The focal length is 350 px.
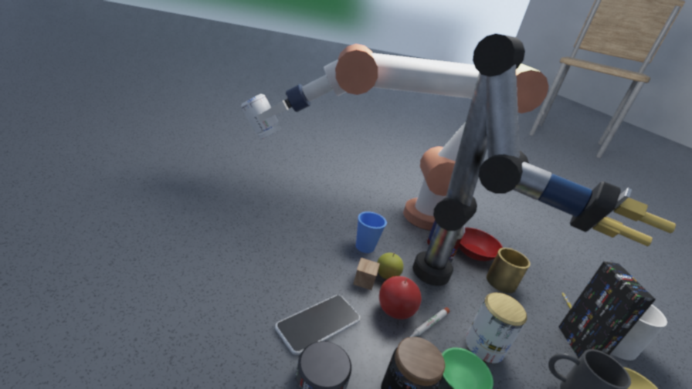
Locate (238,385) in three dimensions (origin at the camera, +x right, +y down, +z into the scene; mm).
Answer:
(-162, 287, 532)

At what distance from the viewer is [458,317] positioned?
2.421 feet

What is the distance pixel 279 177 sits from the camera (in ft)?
3.693

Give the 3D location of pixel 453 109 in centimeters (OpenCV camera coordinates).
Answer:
(74.3, -58.9, 244.7)

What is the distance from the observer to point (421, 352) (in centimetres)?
52.6

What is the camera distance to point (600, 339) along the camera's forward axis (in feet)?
2.157

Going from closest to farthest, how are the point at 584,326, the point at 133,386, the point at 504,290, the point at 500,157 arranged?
the point at 133,386 → the point at 500,157 → the point at 584,326 → the point at 504,290

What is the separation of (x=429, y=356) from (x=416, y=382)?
0.045 metres

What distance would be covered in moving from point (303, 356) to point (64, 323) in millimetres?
385

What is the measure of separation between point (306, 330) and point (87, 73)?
173.4cm

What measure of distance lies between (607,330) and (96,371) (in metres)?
0.847

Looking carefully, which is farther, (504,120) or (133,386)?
(504,120)

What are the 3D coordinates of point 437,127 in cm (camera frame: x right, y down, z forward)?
(50.7, -37.0, 196.5)

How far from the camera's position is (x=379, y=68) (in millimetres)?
834

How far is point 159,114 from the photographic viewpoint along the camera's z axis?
1390mm

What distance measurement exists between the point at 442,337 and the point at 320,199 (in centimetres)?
52.1

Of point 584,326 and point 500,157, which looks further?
point 584,326

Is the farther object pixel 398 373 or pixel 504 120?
pixel 504 120

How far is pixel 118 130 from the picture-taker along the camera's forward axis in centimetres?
120.5

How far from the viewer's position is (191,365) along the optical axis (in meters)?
0.546

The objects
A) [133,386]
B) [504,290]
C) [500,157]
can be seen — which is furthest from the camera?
[504,290]

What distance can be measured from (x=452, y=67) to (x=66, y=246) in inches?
36.08

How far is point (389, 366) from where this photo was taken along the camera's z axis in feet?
1.753
